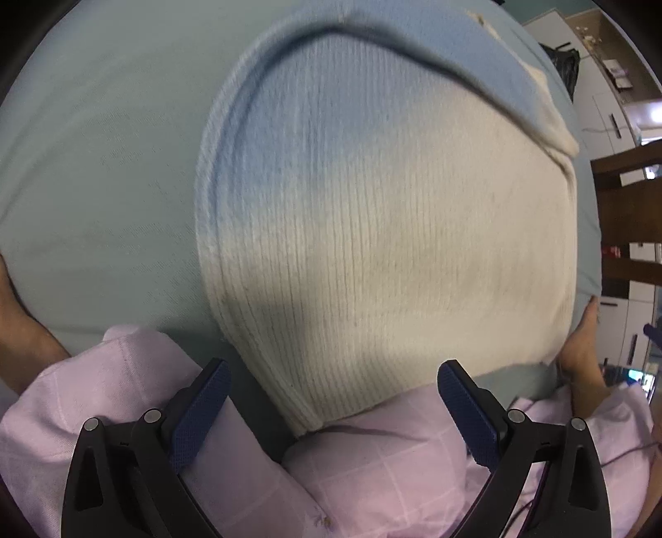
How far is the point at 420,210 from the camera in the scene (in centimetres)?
18.0

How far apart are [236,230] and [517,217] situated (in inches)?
10.80

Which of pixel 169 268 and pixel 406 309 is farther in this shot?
pixel 406 309

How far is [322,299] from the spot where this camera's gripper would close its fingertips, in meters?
0.042

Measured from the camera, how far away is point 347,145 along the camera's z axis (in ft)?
0.522

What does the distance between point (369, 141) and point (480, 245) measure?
0.433 feet

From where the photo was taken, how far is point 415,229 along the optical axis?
180mm

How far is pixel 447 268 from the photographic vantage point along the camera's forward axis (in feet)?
0.633

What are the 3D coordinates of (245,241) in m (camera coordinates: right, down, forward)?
(-0.054, -0.026, 0.147)

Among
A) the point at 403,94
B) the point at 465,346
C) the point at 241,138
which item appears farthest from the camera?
the point at 465,346

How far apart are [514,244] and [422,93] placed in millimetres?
178

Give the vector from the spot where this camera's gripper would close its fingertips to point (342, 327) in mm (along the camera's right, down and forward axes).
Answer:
(6, -6, 39)

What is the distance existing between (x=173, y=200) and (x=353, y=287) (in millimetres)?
135

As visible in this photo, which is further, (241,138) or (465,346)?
(465,346)

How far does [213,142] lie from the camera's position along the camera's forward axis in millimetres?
139

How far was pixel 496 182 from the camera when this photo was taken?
0.208 metres

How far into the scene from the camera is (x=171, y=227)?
0.454ft

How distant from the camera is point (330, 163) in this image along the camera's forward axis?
0.514ft

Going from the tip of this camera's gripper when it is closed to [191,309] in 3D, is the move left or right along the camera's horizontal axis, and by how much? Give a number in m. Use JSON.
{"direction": "left", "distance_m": 0.094}

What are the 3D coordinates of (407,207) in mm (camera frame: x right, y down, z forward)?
(54, -56, 176)

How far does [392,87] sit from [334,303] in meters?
0.187

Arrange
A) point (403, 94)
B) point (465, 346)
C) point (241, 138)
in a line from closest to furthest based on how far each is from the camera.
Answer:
point (241, 138)
point (403, 94)
point (465, 346)

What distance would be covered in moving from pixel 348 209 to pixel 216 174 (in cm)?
9.0

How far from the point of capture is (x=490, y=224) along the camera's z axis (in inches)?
8.10

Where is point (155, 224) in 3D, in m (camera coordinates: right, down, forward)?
(-0.118, -0.039, 0.135)
